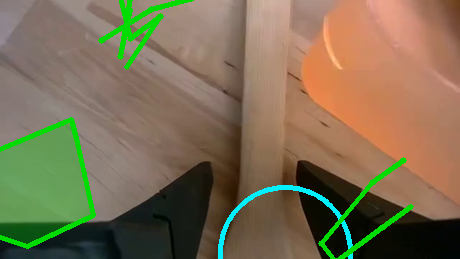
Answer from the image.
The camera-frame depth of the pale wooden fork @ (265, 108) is eleven centimetres.
